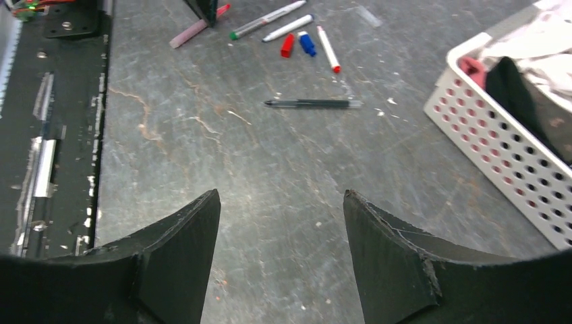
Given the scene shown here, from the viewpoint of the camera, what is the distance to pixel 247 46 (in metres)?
0.40

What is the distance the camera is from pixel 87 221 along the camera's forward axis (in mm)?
297

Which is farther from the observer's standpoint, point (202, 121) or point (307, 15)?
point (307, 15)

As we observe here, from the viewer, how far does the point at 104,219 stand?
0.979 ft

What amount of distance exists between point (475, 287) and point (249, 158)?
290 millimetres

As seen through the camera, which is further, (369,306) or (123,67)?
(123,67)

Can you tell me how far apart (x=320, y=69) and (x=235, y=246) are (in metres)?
0.25

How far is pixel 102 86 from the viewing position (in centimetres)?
36.6

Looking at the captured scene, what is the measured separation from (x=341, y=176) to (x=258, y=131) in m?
0.11

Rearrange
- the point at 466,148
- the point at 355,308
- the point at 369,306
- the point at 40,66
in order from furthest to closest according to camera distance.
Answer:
the point at 40,66 > the point at 466,148 > the point at 355,308 > the point at 369,306

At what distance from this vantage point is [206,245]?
0.396 feet

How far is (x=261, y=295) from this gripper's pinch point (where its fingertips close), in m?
0.16

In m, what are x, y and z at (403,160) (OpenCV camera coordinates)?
(0.135, -0.003, 0.331)

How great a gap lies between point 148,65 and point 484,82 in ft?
1.27

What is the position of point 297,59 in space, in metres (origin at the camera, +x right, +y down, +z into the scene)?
(0.017, -0.138, 0.390)

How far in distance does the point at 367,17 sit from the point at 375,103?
15.2cm

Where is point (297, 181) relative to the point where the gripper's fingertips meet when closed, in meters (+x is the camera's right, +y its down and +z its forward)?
(0.016, 0.004, 0.169)

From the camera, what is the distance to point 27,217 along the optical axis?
0.29 metres

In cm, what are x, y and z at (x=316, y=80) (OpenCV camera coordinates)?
(4.1, -10.6, 37.5)

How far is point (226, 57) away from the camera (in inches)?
15.33

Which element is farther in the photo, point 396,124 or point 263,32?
point 263,32

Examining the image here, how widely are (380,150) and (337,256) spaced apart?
0.13 metres

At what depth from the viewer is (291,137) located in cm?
34.1

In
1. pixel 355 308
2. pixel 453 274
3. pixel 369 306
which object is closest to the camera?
pixel 453 274

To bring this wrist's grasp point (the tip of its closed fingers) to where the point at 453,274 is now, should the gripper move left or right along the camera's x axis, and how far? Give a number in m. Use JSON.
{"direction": "right", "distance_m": 0.031}

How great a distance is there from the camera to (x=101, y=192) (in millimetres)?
310

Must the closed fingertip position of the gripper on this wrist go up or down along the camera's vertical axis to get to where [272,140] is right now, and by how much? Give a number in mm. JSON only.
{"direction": "up", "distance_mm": 43}
